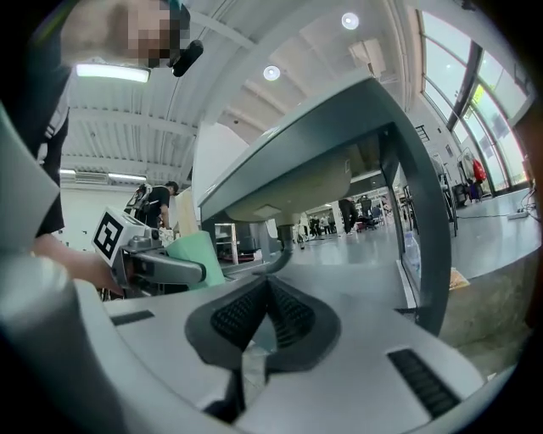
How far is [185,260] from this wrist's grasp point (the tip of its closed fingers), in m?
0.11

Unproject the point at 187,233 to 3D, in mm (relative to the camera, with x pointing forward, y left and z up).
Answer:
(194, 143, -32)

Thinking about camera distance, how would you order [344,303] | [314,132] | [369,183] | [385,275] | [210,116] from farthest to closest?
[210,116], [369,183], [385,275], [344,303], [314,132]

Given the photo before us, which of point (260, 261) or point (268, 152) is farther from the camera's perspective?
point (260, 261)

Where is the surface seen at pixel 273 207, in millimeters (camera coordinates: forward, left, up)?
(362, -6, 22)

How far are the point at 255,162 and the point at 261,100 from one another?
21.069 feet

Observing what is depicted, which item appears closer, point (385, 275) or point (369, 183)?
point (385, 275)

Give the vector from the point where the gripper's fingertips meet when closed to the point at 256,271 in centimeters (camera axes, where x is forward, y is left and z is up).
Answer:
(43.7, 5.9, -20.1)

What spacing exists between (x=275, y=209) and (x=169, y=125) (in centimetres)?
295.6

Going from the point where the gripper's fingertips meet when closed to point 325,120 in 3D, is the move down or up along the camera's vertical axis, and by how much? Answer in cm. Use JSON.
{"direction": "up", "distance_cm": 18.5}

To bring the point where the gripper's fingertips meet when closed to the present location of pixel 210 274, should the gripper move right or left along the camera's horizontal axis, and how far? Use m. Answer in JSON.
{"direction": "left", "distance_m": 0.078}

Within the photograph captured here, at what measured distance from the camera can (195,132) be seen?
2122 mm

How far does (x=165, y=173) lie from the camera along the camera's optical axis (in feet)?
10.28

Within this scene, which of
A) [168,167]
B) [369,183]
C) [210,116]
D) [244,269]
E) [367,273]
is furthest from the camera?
[168,167]

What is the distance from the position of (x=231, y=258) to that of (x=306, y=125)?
1.65 m

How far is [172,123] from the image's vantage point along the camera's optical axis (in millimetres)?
1810

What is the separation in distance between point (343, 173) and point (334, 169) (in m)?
0.04

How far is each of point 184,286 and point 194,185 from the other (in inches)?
69.66

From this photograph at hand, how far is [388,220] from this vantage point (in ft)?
14.11

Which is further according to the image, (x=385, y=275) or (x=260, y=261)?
(x=260, y=261)

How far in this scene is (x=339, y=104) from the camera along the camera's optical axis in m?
0.13

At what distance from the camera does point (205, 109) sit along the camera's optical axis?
5.759ft

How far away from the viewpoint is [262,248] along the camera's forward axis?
73.8 cm

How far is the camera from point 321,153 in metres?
0.15

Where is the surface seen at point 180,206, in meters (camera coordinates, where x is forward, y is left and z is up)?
(0.214, 0.173, 0.016)

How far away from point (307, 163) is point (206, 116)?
250.2 centimetres

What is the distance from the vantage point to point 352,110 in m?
0.12
